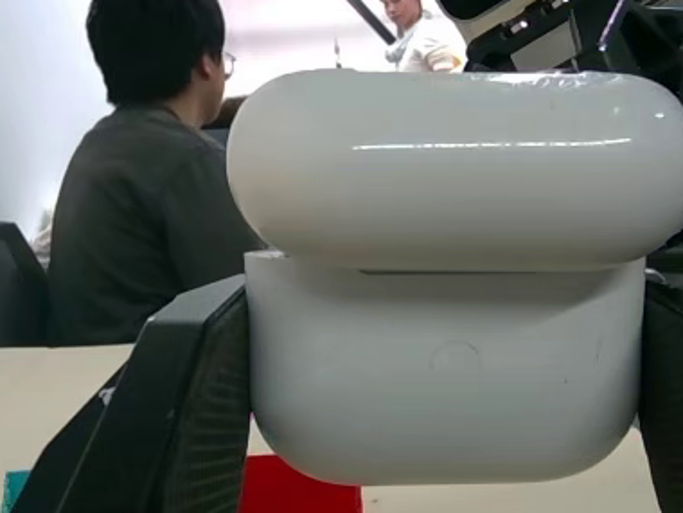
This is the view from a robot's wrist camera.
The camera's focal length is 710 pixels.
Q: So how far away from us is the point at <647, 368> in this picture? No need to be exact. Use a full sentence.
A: The z-distance from the camera to the point at <647, 368> is 9 centimetres.
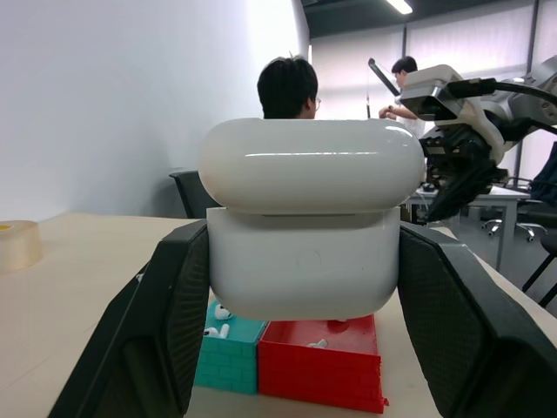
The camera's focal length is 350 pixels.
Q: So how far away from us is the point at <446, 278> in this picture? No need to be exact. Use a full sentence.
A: The z-distance from the camera to the point at <446, 278> is 7 centimetres.
